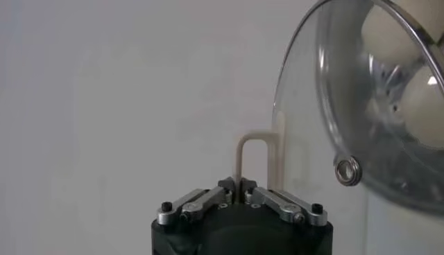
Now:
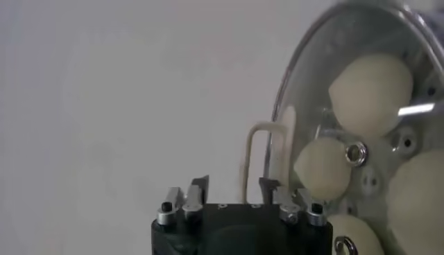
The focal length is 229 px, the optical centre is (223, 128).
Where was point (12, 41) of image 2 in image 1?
out of view
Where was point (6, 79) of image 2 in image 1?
[10, 34]
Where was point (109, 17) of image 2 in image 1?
out of view
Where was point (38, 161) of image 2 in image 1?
[68, 115]
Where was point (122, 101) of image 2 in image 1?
[133, 34]
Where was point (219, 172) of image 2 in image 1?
[253, 92]
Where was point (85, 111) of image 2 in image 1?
[99, 54]
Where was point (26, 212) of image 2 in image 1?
[72, 164]
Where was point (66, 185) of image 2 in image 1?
[101, 133]
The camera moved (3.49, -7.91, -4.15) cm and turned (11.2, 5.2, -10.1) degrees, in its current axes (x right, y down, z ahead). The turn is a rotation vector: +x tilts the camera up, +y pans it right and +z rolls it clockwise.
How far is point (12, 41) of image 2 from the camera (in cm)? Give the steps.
Match in image 1: out of view, so can't triangulate
Depth by eye: about 56.2 cm
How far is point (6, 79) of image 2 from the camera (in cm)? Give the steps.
Match in image 1: (10, 34)
Lens distortion: small
Corrected for the turn = (10, 34) rotated by (-11.2, -5.2, 10.1) degrees = (3, 40)
Parallax in y = 40 - 79 = -39 px
Pixels from centre = 40 - 128 = -88 px
Depth = (focal length * move down - pixels from centre * move ahead) / parallax = (229 * (-7.91) - (-88) * (-4.15)) / (-39) = (-1811.39 - 365.2) / (-39) = -2176.59 / (-39) = 55.8 cm
